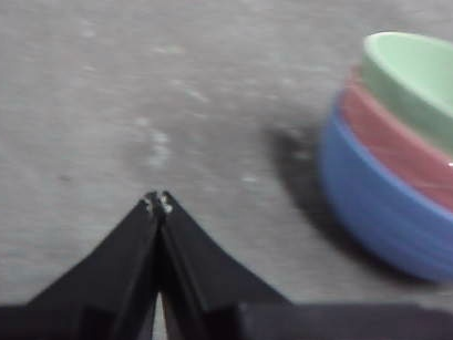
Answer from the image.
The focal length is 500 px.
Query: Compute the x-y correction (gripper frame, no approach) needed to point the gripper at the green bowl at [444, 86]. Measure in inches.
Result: 7.9in to the right and 1.5in down
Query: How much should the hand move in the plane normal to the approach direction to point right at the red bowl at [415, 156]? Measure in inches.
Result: 5.1in to the right and 1.6in down
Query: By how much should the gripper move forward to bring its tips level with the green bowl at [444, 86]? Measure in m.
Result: Around 0.222m
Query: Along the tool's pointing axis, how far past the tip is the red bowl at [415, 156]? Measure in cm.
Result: Around 11.2cm
